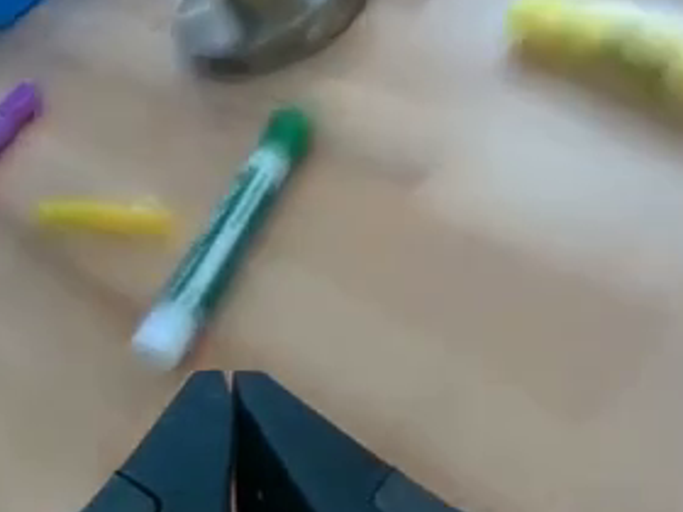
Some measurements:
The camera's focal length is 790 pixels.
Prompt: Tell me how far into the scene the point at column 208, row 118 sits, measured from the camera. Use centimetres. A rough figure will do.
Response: The camera is 37 cm from the point at column 208, row 118.

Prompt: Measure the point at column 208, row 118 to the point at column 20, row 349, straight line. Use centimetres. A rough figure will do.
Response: 14 cm

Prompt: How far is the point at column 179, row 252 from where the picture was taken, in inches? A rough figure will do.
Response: 12 in.

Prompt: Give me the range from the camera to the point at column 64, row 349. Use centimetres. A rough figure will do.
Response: Maybe 30 cm.

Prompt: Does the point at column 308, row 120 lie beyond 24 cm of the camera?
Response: Yes

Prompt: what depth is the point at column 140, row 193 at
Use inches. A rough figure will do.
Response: 14 in from the camera.

